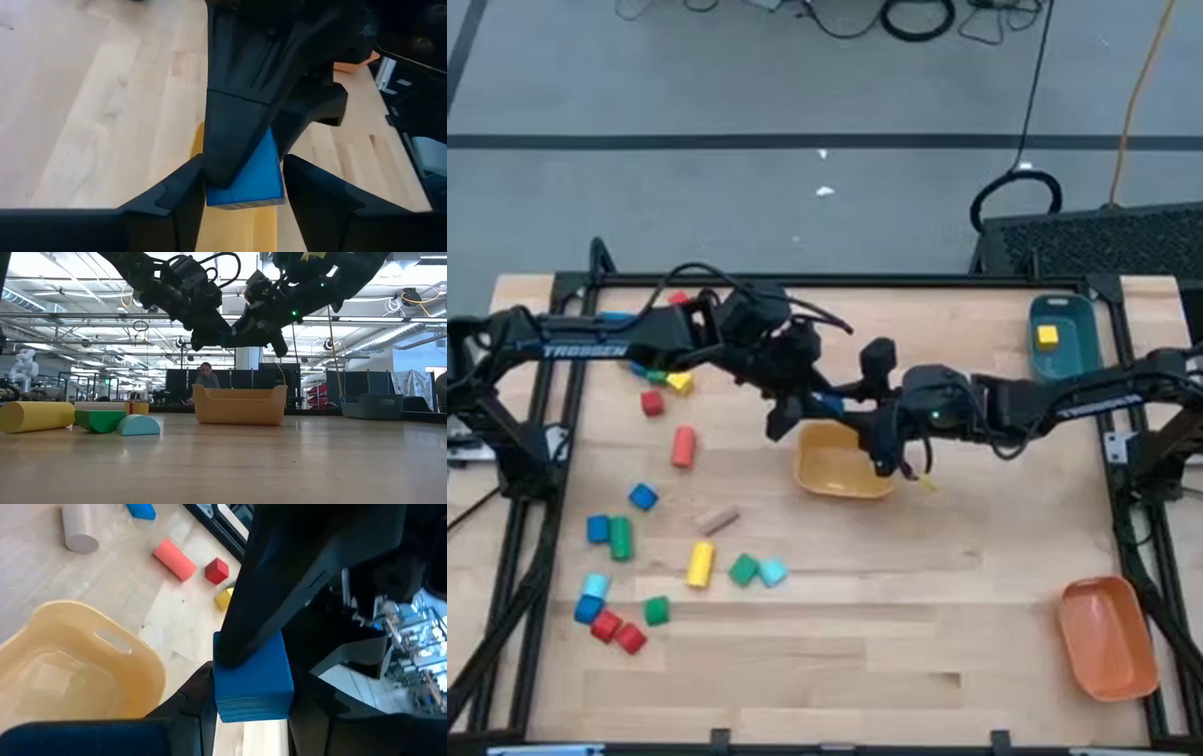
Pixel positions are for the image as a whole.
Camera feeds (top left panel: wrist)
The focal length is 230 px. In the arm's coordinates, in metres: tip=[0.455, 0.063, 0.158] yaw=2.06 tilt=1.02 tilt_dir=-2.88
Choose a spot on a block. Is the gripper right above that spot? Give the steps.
Block: pixel (246, 175)
Spot straight below the gripper: (246, 168)
Error right in the picture ≈ -0.006 m
Error up in the picture ≈ -0.011 m
Picture right, in the arm's axes = (cos(yaw), sin(yaw)) = (cos(2.06), sin(2.06)) = (-0.470, 0.883)
Picture up, in the arm's axes = (-sin(yaw), cos(yaw)) = (-0.883, -0.470)
Move = error right × picture right + error up × picture up = -0.006 × (-0.470, 0.883) + (-0.011) × (-0.883, -0.470) = (0.013, 0.000) m
Goal = tip + move = (0.455, 0.063) + (0.013, 0.000) = (0.468, 0.063) m
Length of the move = √(0.013² + 0.000²) = 0.013 m
Lined up (within 0.02 m)? 0.013 < 0.02, so yes
